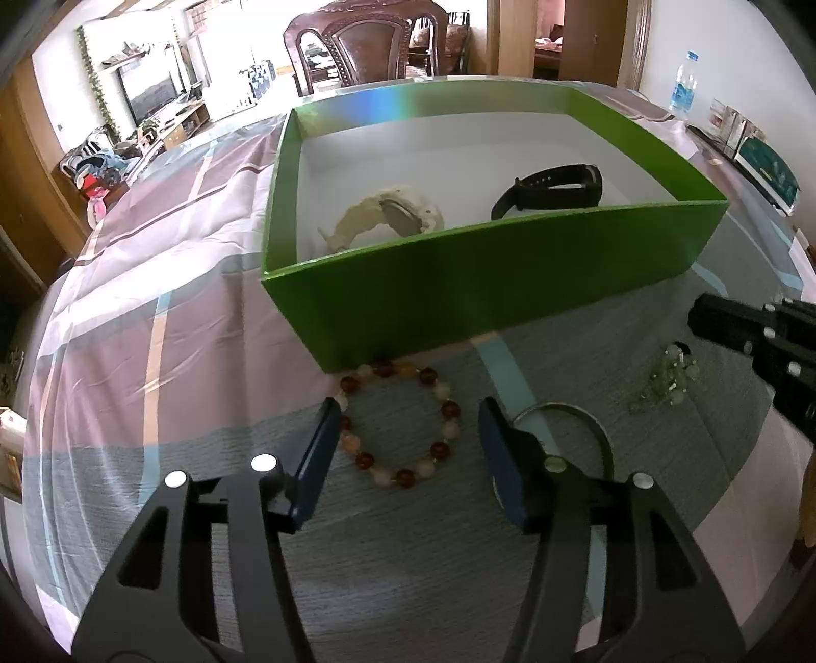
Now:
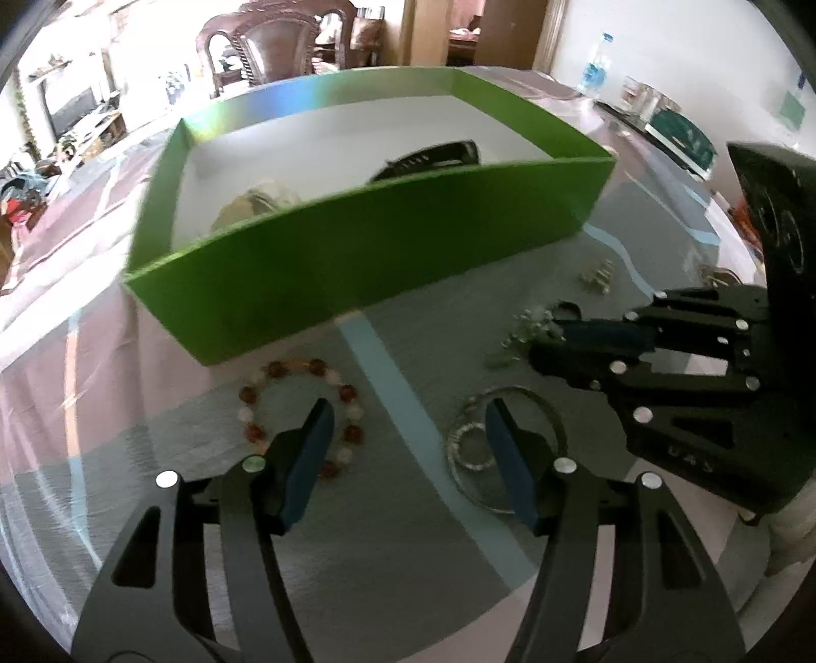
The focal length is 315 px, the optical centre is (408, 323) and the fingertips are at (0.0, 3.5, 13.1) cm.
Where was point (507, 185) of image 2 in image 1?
[636, 225]
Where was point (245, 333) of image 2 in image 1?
[379, 347]
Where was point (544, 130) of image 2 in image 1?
[659, 160]
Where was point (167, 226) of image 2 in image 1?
[293, 223]
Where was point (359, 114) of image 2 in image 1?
[470, 124]
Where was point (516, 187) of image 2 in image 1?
[643, 227]
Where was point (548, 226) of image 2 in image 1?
[664, 265]
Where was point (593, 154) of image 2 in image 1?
[711, 196]
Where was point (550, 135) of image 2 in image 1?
[664, 167]
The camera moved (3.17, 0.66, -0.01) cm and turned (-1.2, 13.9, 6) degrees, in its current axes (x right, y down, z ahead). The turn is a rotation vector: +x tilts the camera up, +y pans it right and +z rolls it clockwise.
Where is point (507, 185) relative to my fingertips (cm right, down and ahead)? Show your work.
In image 1: (636, 225)
Lens distortion: too large to triangulate
Depth by eye ≈ 13.4 cm
Right of the camera ≈ 4.7 cm
Down from the camera ≈ -6.6 cm
Offset = (right, down, depth) - fingertips = (4.7, -6.6, 13.4) - (0.0, 3.5, 13.1) = (4.7, -10.1, 0.3) cm
If I closed now, would that point be between the fingertips? no
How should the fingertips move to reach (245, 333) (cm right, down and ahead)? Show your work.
In image 1: (379, 347)
Lens distortion: too large to triangulate
Depth by eye ≈ 13.1 cm
Right of the camera ≈ -7.5 cm
Down from the camera ≈ 0.4 cm
Offset = (right, down, depth) - fingertips = (-7.5, 0.4, 13.1) - (0.0, 3.5, 13.1) = (-7.5, -3.1, 0.0) cm
If I closed now, would that point be between the fingertips? no
